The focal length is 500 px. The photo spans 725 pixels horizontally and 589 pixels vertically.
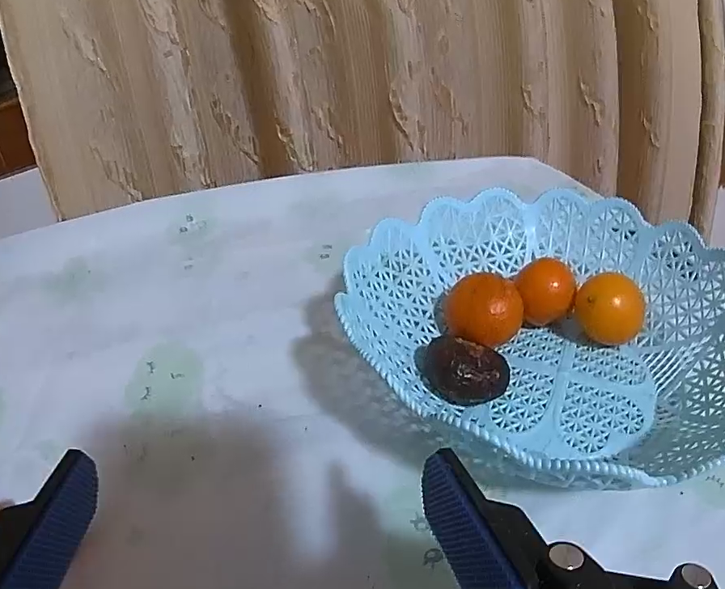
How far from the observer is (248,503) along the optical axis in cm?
18.1

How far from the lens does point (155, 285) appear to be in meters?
0.346

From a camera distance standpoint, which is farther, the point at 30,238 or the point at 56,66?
the point at 56,66

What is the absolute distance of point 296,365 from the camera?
0.847ft

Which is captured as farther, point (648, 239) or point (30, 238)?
point (30, 238)

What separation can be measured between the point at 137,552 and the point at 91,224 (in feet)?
1.182

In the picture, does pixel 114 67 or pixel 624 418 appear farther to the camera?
pixel 114 67

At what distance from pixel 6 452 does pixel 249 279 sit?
7.83 inches

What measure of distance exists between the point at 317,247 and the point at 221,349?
0.131m

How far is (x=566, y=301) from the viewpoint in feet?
0.805

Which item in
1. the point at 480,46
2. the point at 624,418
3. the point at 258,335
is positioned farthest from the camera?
the point at 480,46

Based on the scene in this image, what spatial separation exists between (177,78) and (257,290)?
14.41 inches

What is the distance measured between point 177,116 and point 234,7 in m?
0.204

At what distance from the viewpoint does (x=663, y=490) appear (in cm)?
16.8

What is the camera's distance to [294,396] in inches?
9.33

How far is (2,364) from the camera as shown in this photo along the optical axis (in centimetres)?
27.1

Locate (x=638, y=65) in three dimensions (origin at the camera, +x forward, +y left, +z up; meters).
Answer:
(0.715, -0.509, 0.400)

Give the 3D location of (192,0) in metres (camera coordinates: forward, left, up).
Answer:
(0.584, 0.215, 0.421)

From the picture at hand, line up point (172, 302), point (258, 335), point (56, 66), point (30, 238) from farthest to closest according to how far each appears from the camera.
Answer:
point (56, 66), point (30, 238), point (172, 302), point (258, 335)

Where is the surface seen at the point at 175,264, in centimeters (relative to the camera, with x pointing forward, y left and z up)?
(37.2, 14.5, 2.4)

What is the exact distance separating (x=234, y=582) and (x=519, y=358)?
0.550ft

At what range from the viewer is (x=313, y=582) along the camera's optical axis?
0.495 ft

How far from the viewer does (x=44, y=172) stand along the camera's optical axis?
0.551 metres
